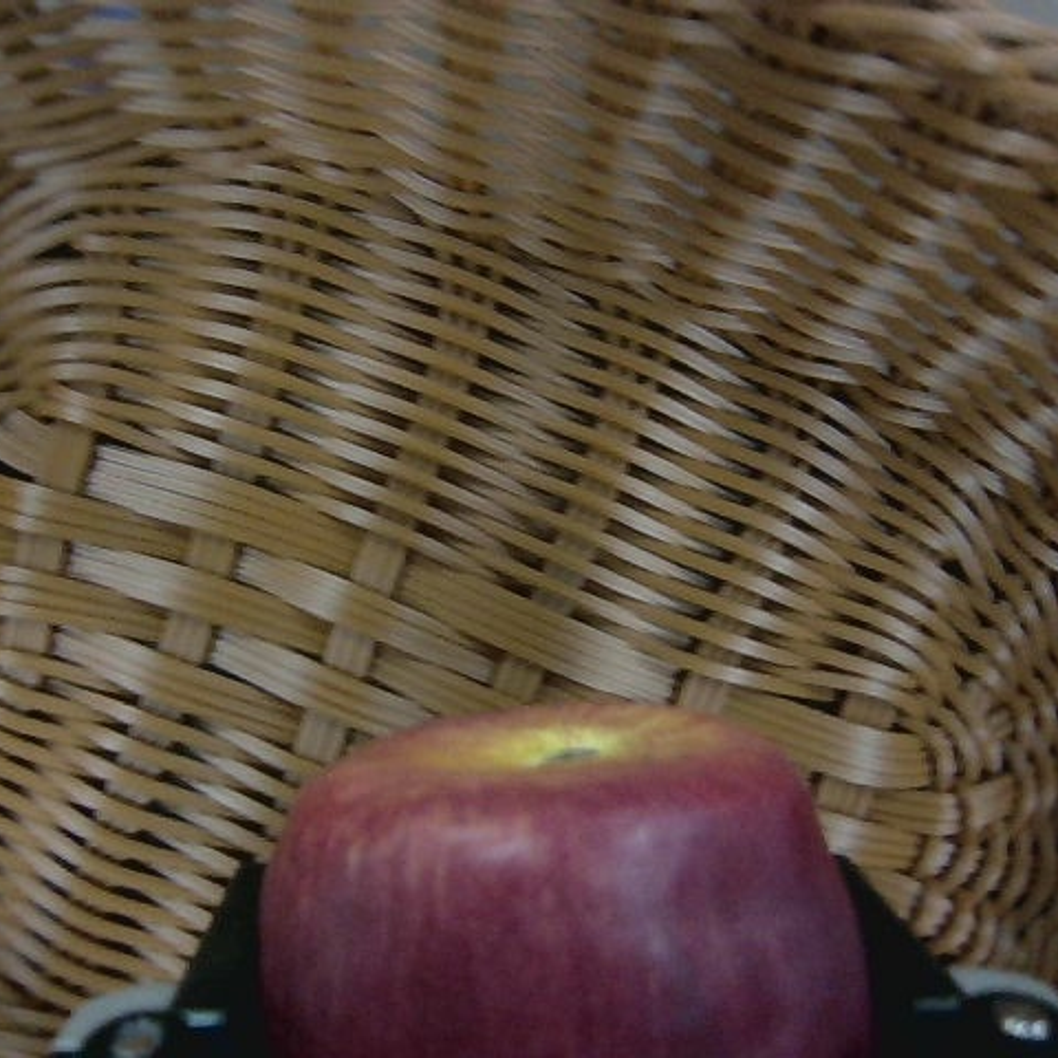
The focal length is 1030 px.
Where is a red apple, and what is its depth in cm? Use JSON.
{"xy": [543, 880], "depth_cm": 11.2}
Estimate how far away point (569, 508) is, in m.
0.20
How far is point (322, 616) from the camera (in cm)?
20.0
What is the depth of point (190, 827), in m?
0.20
